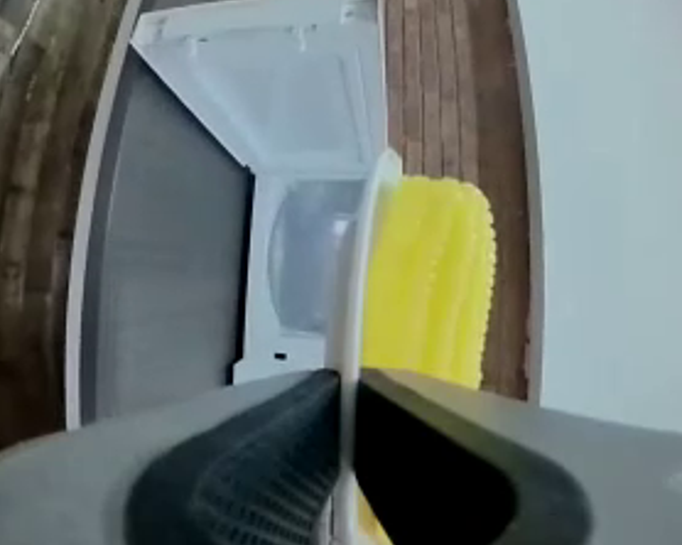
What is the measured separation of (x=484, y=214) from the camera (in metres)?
0.134

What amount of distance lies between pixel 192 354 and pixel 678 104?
4.669 ft

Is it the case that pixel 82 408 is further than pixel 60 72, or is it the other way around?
pixel 60 72

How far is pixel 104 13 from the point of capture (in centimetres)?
98.2

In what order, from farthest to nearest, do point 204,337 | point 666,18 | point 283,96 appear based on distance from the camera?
point 666,18
point 204,337
point 283,96

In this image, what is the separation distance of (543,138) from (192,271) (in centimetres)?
92.9

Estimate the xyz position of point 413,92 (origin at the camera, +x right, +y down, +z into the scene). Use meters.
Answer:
(0.232, -0.567, 1.063)

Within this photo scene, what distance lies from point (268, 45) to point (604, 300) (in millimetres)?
1011

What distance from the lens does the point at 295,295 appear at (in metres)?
0.691

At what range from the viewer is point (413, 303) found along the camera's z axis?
0.131 m

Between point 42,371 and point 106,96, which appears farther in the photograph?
point 42,371

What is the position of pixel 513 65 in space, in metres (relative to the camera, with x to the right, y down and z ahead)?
(0.574, -0.661, 1.014)

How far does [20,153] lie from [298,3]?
3.446ft

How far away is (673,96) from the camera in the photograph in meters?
0.820

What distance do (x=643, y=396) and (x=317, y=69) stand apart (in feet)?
3.815

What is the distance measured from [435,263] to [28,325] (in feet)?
4.171

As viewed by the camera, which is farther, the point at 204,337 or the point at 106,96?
the point at 204,337

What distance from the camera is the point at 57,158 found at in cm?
96.2

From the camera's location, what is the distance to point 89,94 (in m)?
1.031

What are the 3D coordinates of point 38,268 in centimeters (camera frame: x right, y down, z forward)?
(-91.7, 2.5, 95.8)

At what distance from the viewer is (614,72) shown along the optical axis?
0.848 m

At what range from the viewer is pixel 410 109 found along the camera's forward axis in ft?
3.499

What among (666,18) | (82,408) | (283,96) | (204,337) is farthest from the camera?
(666,18)
